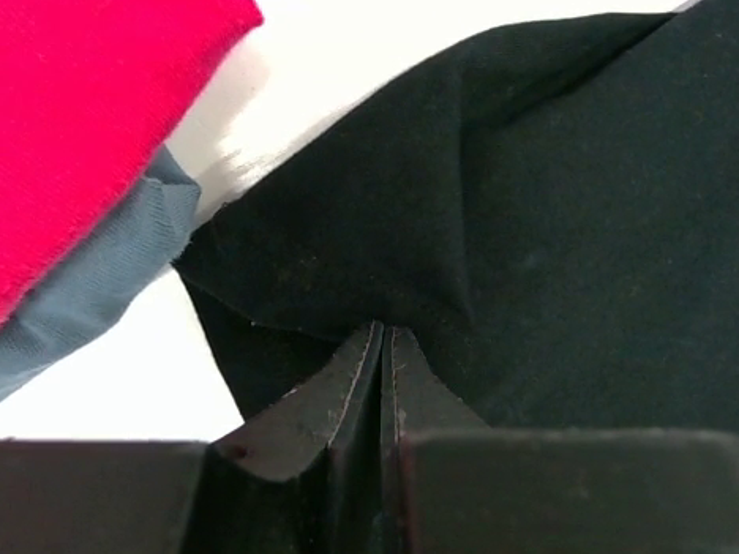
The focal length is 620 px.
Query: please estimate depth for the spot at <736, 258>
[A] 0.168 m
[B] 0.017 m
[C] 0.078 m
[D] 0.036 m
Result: A
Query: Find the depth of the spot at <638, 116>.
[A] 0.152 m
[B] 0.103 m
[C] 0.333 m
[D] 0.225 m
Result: A
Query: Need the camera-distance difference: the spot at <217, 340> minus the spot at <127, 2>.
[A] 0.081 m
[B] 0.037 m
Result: A
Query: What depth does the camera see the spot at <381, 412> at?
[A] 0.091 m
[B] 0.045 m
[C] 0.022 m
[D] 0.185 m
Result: A
